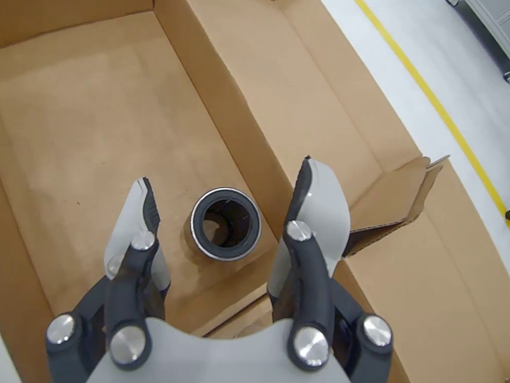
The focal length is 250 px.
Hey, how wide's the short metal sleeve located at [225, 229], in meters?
0.05 m
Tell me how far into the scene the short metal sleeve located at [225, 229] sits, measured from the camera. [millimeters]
230 mm
